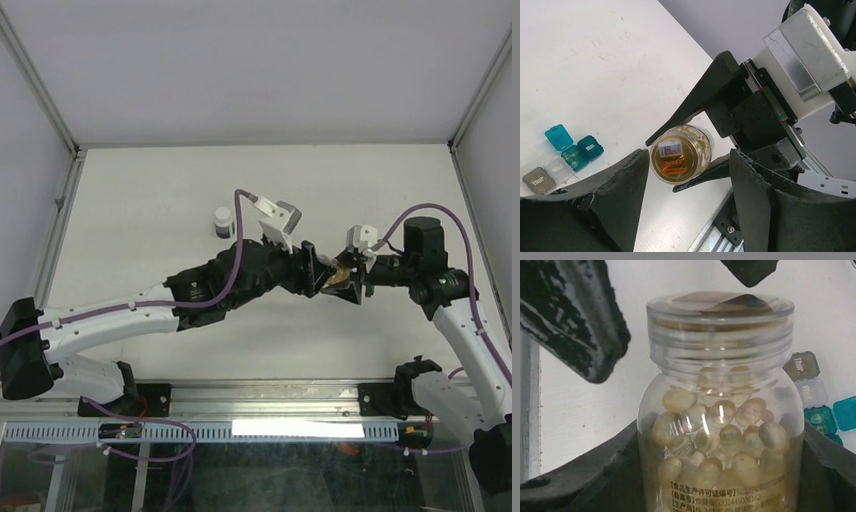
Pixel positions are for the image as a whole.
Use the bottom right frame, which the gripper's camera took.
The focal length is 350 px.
- The point at [531, 496] vs the point at [640, 447], which is nearer the lens?
= point at [531, 496]
- What is the distance between the camera and the lid @ [720, 324], in millimeters? Number only.
= 79
- How far is the point at [847, 330] from me, looking through this camera, in millimeters? Number only.
= 373
- Depth estimate for the point at [526, 324], please. Use millimeters. Number only.
= 64
